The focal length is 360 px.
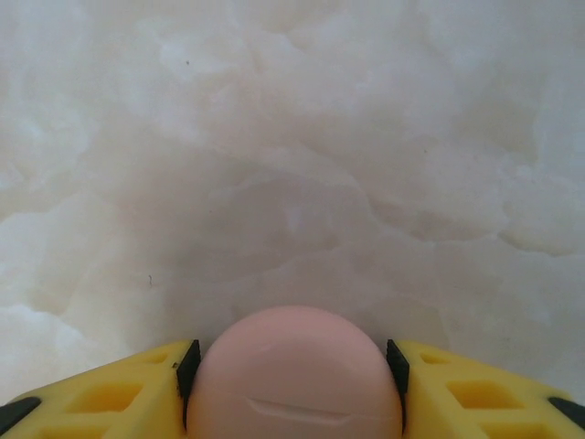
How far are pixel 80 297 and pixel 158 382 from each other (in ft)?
0.144

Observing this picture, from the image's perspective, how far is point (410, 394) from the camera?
7.4 cm

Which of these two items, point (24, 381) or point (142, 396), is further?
point (24, 381)

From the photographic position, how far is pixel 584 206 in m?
0.093

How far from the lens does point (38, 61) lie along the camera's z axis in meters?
0.097

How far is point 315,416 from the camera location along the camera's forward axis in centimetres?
7.4

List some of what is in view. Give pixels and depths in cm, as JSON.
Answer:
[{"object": "round pale pink charging case", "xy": [293, 342], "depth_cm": 7.7}]

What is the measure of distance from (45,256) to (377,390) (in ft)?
0.301

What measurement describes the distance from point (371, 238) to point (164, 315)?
5.9cm

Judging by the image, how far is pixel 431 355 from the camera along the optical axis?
8.0 cm

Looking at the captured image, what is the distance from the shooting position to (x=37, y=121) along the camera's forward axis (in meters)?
0.097

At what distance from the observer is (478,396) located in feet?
0.232

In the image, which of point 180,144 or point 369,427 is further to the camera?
point 180,144

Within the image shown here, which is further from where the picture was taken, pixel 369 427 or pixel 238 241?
pixel 238 241

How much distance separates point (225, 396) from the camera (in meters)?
0.075

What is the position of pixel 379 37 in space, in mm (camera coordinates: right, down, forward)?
(23, -49, 95)

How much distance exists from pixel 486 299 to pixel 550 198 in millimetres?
31

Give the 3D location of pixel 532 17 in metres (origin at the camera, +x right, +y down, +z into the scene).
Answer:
(0.063, -0.054, 0.093)
